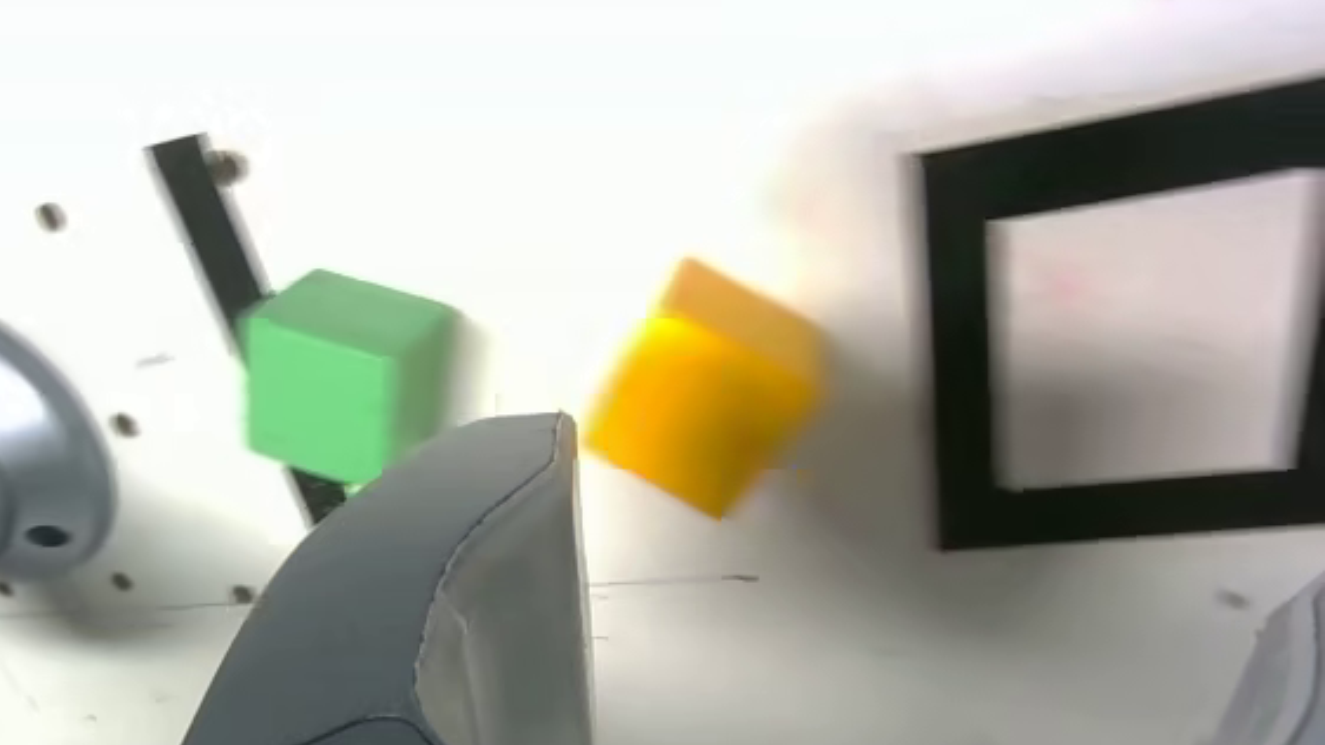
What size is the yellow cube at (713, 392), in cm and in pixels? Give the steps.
Physical size ≈ 5.2 cm
Edge pixels: (658, 484), (769, 301)
Size in pixels = √((769 − 658)² + (484 − 301)²) = 214 px
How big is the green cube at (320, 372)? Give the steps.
Physical size ≈ 5.3 cm
Edge pixels: (246, 353), (442, 405)
Size in pixels = √((442 − 246)² + (405 − 353)²) = 203 px
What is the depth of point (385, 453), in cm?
23.0
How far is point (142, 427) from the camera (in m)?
0.30
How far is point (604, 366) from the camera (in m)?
0.25
